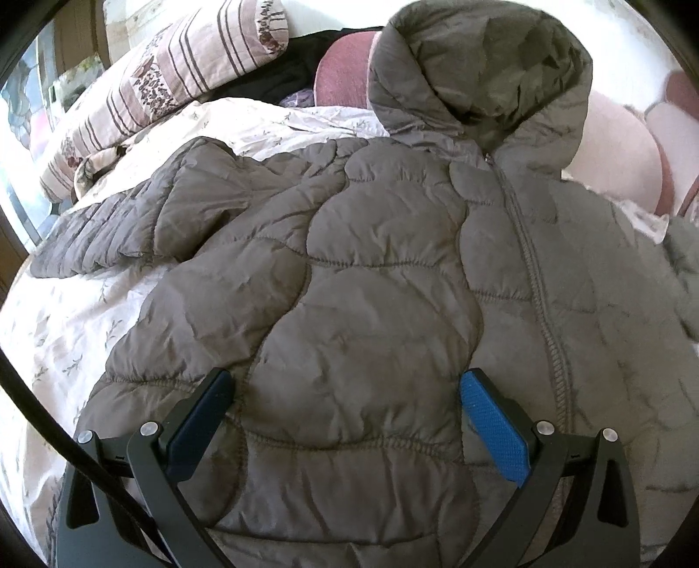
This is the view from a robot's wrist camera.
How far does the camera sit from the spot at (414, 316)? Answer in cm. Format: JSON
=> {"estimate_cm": 12.4}
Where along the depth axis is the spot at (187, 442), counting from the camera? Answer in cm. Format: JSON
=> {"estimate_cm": 6.5}
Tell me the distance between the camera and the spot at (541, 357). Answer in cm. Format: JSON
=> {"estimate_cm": 10.8}
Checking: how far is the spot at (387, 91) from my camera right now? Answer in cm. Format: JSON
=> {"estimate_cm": 24.4}
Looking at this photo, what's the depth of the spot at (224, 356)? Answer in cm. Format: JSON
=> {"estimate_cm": 11.2}
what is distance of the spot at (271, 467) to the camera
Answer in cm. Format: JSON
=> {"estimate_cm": 8.5}
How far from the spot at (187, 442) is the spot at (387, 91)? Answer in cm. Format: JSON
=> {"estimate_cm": 34.4}
